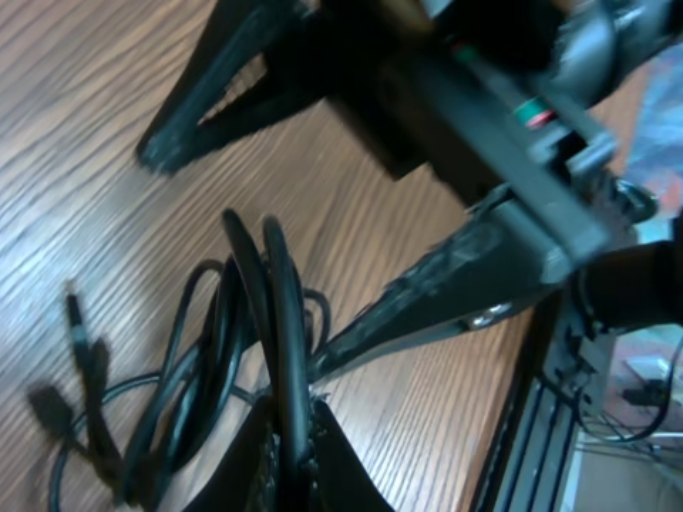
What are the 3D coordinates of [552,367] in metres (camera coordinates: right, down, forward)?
(0.158, 0.085, 0.364)

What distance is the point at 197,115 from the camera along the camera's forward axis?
148 mm

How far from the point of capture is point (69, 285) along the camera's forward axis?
0.740ft

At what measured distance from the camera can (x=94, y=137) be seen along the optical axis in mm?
248

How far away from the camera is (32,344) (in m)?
0.21

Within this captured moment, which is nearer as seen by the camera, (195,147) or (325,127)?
(195,147)

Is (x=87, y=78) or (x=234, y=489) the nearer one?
(x=234, y=489)

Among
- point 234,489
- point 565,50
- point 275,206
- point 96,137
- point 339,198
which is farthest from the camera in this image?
point 339,198

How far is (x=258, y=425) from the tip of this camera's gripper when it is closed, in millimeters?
19

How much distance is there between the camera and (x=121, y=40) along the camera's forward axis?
0.881 feet

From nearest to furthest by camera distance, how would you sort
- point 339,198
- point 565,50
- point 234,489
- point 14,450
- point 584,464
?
point 234,489 → point 565,50 → point 14,450 → point 339,198 → point 584,464

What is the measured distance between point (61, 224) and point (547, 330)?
1.144 ft

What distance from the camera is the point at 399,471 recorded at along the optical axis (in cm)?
30.4

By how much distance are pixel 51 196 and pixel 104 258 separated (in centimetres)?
4.2

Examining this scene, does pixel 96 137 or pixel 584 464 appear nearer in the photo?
pixel 96 137

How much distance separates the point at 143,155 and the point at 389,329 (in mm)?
101

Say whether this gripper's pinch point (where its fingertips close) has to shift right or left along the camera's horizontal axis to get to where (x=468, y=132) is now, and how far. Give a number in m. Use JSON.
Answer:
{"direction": "right", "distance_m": 0.040}

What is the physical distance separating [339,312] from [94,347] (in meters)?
0.15

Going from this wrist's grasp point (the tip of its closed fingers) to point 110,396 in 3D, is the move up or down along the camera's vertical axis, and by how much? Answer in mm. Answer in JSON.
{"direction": "down", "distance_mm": 37}

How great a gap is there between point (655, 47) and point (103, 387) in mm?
263

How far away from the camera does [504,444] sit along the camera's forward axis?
1.129ft

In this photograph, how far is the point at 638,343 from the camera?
1.40 metres

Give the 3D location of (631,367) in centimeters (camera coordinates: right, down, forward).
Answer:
(87.5, 34.0, 148.2)

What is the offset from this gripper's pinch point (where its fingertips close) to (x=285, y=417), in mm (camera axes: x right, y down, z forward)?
(0, -7, -18)

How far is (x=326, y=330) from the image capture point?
0.30m

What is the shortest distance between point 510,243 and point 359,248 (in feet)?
0.73

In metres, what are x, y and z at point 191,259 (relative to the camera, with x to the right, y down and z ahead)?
(-0.087, 0.002, 0.262)
